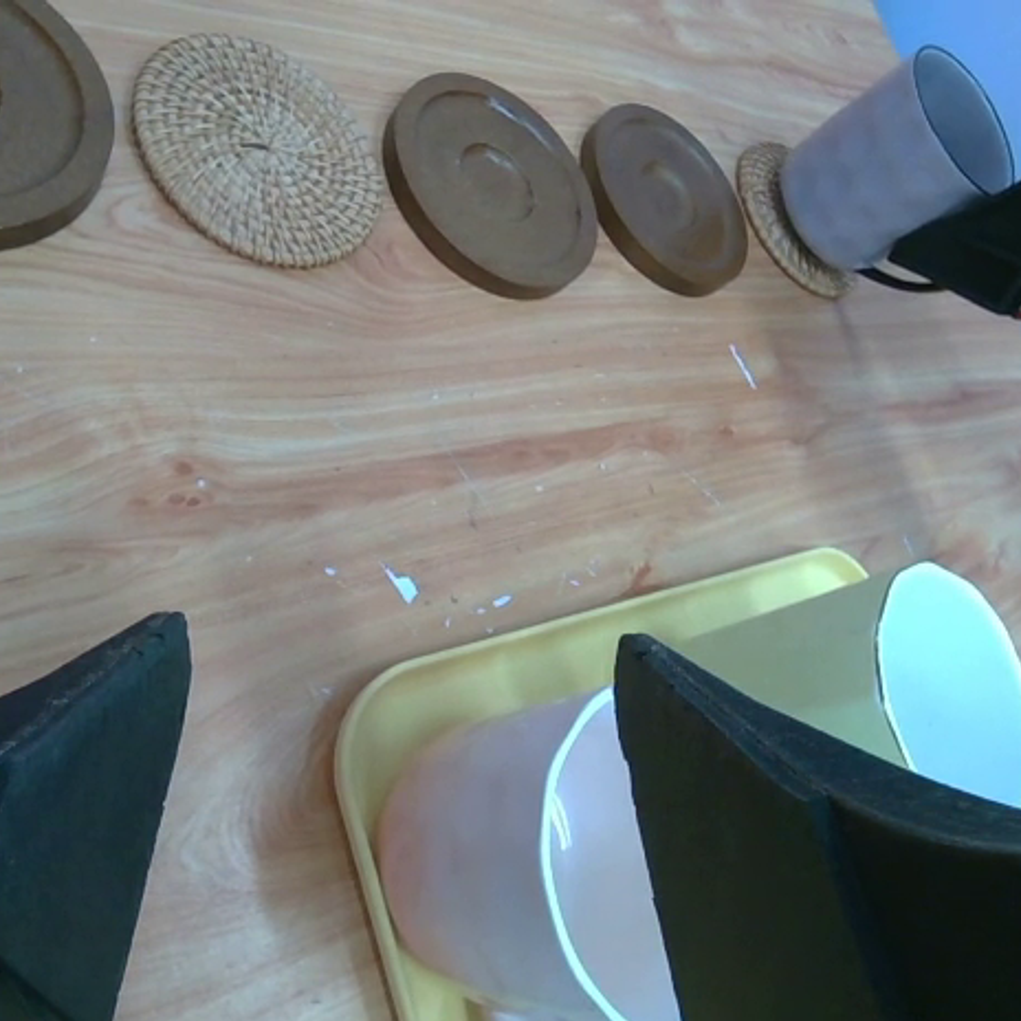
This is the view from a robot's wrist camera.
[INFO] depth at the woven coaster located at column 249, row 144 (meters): 0.321
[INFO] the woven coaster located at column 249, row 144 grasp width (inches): 3.9
